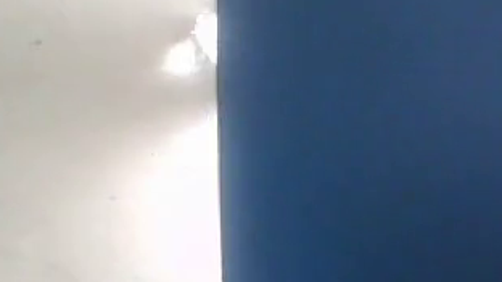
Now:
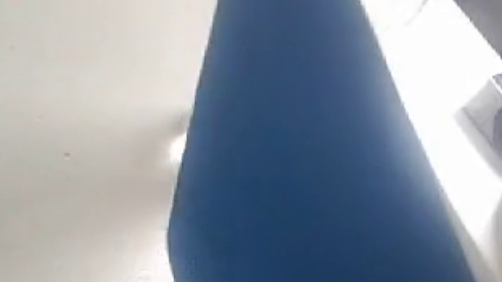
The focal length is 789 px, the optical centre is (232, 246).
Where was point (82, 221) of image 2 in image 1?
[43, 124]
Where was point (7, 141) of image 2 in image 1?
out of view
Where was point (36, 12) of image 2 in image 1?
out of view
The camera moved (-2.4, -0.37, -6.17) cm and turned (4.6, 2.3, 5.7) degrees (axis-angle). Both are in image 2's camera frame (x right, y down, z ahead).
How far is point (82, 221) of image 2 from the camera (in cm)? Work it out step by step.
Same point in image 1: (43, 124)
Lens distortion: small
With the camera's turn undone = (43, 124) rotated by (-4.6, -2.3, -5.7) degrees = (3, 208)
Disparity in x = 3 − 82 = -79 px
Pixels from centre = 3 − 232 = -229 px
Depth = (focal length × move right − pixels from centre × move ahead) ÷ disparity = (789 × (-2.4) − (-229) × (-6.17)) ÷ (-79) = (-1893.6 − 1412.93) ÷ (-79) = -3306.53 ÷ (-79) = 41.9 cm
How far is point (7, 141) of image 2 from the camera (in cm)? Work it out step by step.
Same point in image 1: out of view, so can't triangulate
Estimated depth ≈ 41.6 cm
